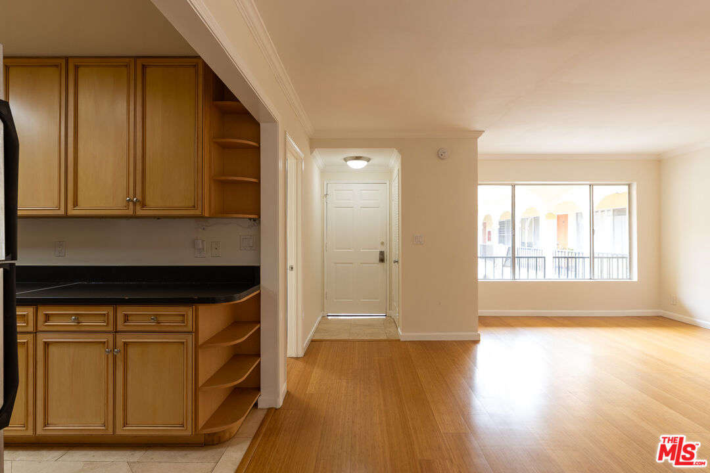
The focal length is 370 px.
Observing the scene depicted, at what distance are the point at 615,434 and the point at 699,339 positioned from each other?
10.7 feet

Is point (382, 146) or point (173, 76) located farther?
point (382, 146)

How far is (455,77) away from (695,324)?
5136 millimetres

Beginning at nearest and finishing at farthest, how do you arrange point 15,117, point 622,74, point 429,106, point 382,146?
point 15,117, point 622,74, point 429,106, point 382,146

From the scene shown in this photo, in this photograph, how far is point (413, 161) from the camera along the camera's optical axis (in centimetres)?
436

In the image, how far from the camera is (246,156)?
9.14ft

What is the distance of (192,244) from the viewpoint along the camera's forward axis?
108 inches

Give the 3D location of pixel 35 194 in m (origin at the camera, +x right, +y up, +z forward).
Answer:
(-2.02, 0.27, 2.36)

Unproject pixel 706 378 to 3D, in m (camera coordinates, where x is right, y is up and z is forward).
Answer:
(3.07, -1.24, 3.25)

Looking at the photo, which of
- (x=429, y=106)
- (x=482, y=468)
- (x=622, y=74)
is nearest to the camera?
(x=482, y=468)

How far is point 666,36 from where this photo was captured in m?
2.27

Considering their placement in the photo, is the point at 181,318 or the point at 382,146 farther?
the point at 382,146

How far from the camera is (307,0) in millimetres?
1932

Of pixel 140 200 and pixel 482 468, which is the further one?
pixel 140 200

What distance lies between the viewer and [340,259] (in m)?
5.61

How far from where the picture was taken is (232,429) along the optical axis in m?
2.27

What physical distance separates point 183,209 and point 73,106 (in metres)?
0.93

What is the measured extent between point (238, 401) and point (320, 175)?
11.7 ft

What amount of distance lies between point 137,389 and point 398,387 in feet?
6.17

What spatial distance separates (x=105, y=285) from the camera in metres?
2.57

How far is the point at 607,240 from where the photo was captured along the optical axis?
230 inches

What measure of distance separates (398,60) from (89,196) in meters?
2.23

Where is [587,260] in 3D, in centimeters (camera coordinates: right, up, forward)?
(365, -38, 586)
